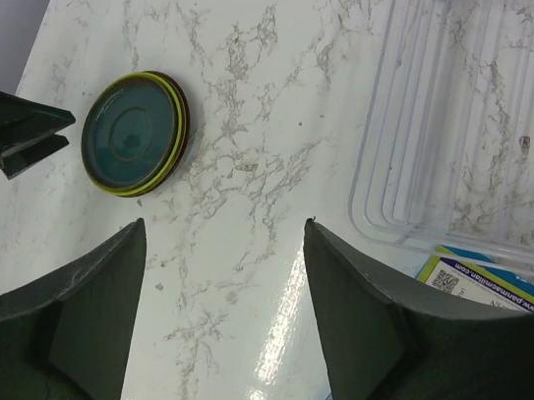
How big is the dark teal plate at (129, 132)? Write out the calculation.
Real span ≈ 14.0 cm
Edge pixels: (102, 186), (155, 81)
Apparent span = √((155 - 102)² + (186 - 81)²) = 118 px
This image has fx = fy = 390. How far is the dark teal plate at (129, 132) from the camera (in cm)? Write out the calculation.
Distance = focal length · real span / apparent span = 390 · 14.0 / 118 = 46.3 cm
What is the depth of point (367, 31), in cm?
37.2
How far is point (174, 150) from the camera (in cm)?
42.3
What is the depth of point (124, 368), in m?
0.12
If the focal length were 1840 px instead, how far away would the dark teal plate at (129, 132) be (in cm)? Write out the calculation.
Distance = focal length · real span / apparent span = 1840 · 14.0 / 118 = 218.3 cm
